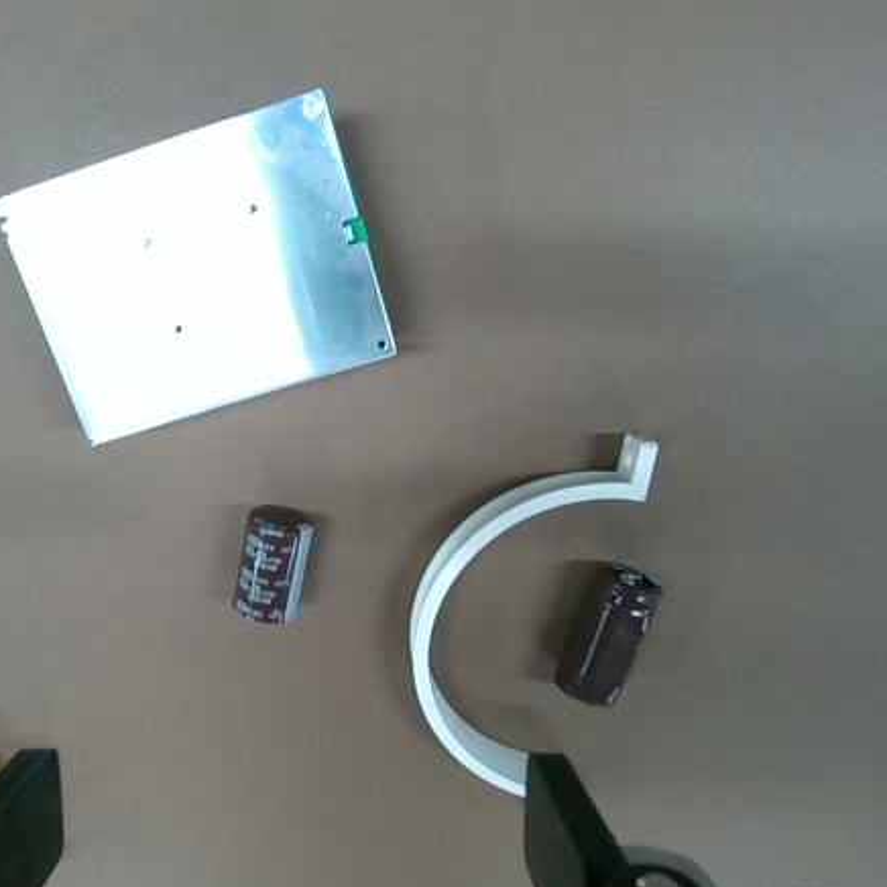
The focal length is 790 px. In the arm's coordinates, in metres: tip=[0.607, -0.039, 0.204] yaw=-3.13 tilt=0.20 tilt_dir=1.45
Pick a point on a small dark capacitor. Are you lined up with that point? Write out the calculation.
Small dark capacitor: pixel (279, 534)
Where the gripper would land: (331, 504)
Offset right in the image ≈ -0.021 m
Offset up in the image ≈ -0.005 m
Image right, in the arm's axes = (cos(yaw), sin(yaw)) = (cos(-3.13), sin(-3.13)) = (-1.000, -0.012)
Image up, in the arm's axes = (-sin(yaw), cos(yaw)) = (0.012, -1.000)
Move = offset right × image right + offset up × image up = -0.021 × (-1.000, -0.012) + (-0.005) × (0.012, -1.000) = (0.021, 0.005) m
Target = tip + move = (0.607, -0.039) + (0.021, 0.005) = (0.628, -0.034) m
Distance to move = √(0.021² + 0.005²) = 0.022 m
Lined up (within 0.02 m)? 0.022 ≥ 0.02, so no
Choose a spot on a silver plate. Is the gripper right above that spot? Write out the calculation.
Silver plate: pixel (198, 269)
Where the gripper would land: (331, 504)
Offset right in the image ≈ -0.046 m
Offset up in the image ≈ 0.106 m
Image right, in the arm's axes = (cos(yaw), sin(yaw)) = (cos(-3.13), sin(-3.13)) = (-1.000, -0.012)
Image up, in the arm's axes = (-sin(yaw), cos(yaw)) = (0.012, -1.000)
Move = offset right × image right + offset up × image up = -0.046 × (-1.000, -0.012) + 0.106 × (0.012, -1.000) = (0.047, -0.105) m
Target = tip + move = (0.607, -0.039) + (0.047, -0.105) = (0.654, -0.144) m
Distance to move = √(0.047² + (-0.105)²) = 0.115 m
Lined up (within 0.02 m)? 0.115 ≥ 0.02, so no
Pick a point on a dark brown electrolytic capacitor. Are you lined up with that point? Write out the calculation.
Dark brown electrolytic capacitor: pixel (609, 629)
Where the gripper would land: (331, 504)
Offset right in the image ≈ 0.125 m
Offset up in the image ≈ -0.052 m
Image right, in the arm's axes = (cos(yaw), sin(yaw)) = (cos(-3.13), sin(-3.13)) = (-1.000, -0.012)
Image up, in the arm's axes = (-sin(yaw), cos(yaw)) = (0.012, -1.000)
Move = offset right × image right + offset up × image up = 0.125 × (-1.000, -0.012) + (-0.052) × (0.012, -1.000) = (-0.126, 0.050) m
Target = tip + move = (0.607, -0.039) + (-0.126, 0.050) = (0.481, 0.011) m
Distance to move = √((-0.126)² + 0.050²) = 0.136 m
Lined up (within 0.02 m)? 0.136 ≥ 0.02, so no
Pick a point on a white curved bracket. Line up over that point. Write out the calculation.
White curved bracket: pixel (501, 763)
Where the gripper would land: (331, 504)
Offset right in the image ≈ 0.082 m
Offset up in the image ≈ -0.131 m
Image right, in the arm's axes = (cos(yaw), sin(yaw)) = (cos(-3.13), sin(-3.13)) = (-1.000, -0.012)
Image up, in the arm's axes = (-sin(yaw), cos(yaw)) = (0.012, -1.000)
Move = offset right × image right + offset up × image up = 0.082 × (-1.000, -0.012) + (-0.131) × (0.012, -1.000) = (-0.084, 0.130) m
Target = tip + move = (0.607, -0.039) + (-0.084, 0.130) = (0.523, 0.091) m
Distance to move = √((-0.084)² + 0.130²) = 0.155 m
Lined up before moving (within 0.02 m)? 0.155 ≥ 0.02, so no
